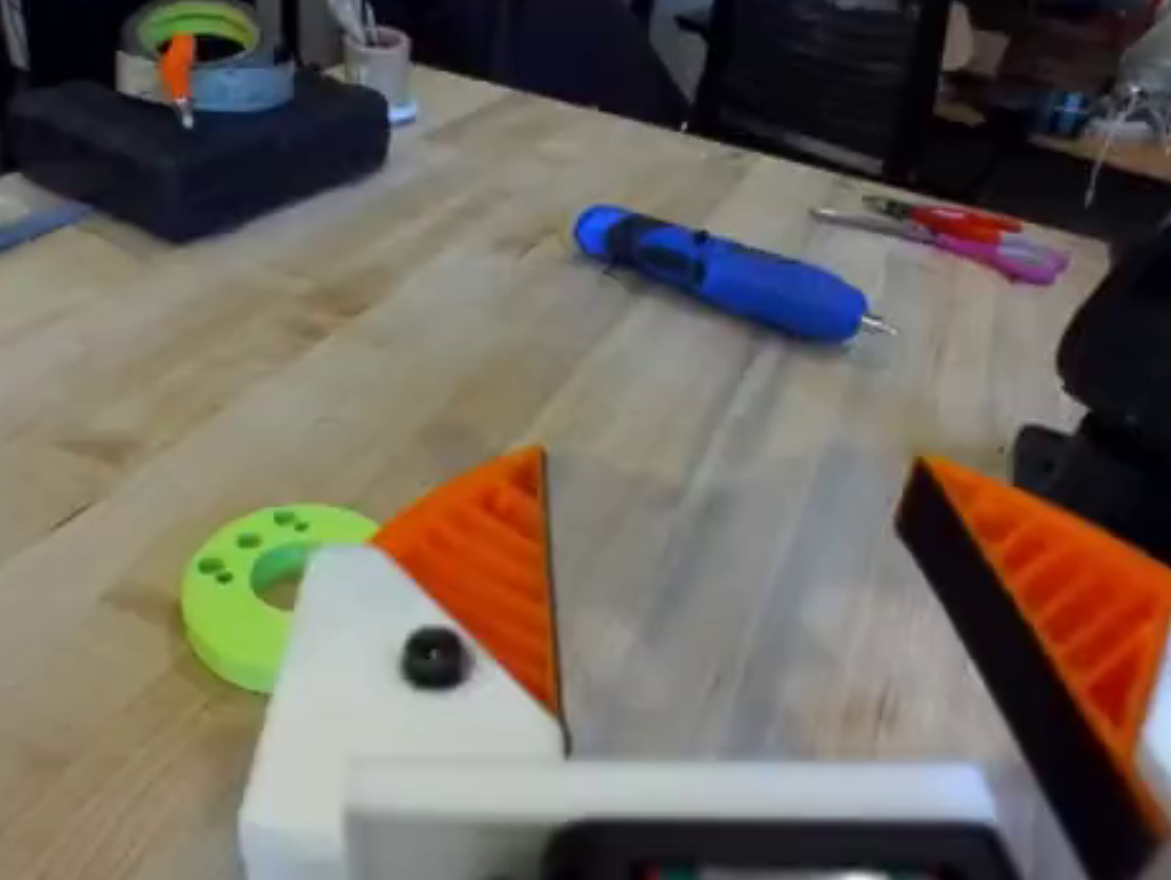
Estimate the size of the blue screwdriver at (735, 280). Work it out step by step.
True size ≈ 22.7 cm
Edge pixels: (574, 230), (889, 328)
Size in pixels = √((889 − 574)² + (328 − 230)²) = 330 px
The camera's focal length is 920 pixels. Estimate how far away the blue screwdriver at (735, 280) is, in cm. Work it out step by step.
Depth = focal length × true size ÷ size in pixels = 920 × 22.7 ÷ 330 = 63.3 cm
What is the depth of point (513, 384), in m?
0.526
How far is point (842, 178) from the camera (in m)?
0.883
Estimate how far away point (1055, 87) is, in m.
1.740
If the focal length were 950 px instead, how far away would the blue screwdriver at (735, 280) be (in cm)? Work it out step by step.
Depth = focal length × true size ÷ size in pixels = 950 × 22.7 ÷ 330 = 65.3 cm
